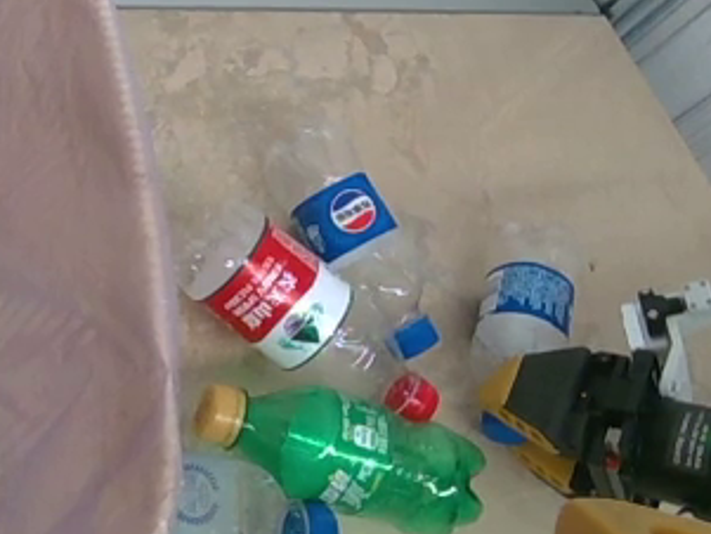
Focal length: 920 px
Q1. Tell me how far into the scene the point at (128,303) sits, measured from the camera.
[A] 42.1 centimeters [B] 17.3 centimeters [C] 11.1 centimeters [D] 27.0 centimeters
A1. B

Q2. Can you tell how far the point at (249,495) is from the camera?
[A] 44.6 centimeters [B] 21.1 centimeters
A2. A

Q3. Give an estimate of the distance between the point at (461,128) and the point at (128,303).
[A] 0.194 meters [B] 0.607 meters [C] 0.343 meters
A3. B

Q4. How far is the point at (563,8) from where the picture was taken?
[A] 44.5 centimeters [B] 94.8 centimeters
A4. B

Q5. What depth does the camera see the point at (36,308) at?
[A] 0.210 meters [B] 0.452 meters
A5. A

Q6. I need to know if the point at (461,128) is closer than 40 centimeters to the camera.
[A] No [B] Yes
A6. A

